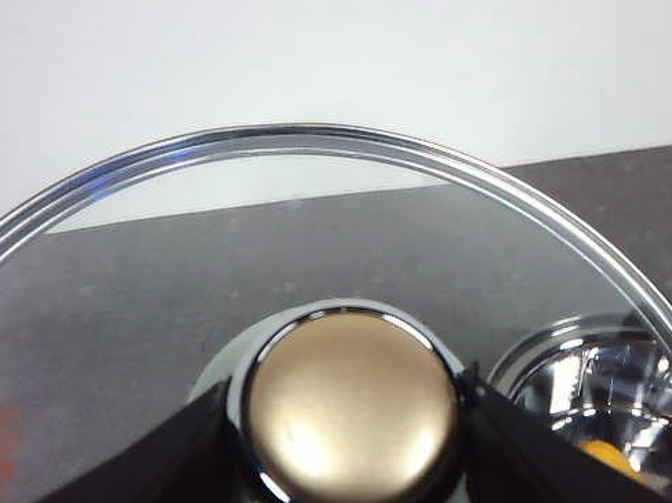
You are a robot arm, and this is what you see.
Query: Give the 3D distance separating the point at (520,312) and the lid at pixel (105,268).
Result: The straight-line distance between the point at (520,312) and the lid at pixel (105,268) is 20.0 in.
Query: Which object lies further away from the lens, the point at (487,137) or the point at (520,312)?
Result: Between the point at (487,137) and the point at (520,312), the greater distance from the camera belongs to the point at (487,137).
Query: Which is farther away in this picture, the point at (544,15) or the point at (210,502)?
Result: In terms of distance to the camera, between the point at (544,15) and the point at (210,502) the larger belongs to the point at (544,15).
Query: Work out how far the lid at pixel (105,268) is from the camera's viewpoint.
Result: The lid at pixel (105,268) appears at a camera distance of 31.5 in.
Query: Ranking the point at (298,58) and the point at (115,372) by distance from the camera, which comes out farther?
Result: Comparing the point at (298,58) with the point at (115,372), the object at greater depth is the point at (298,58).
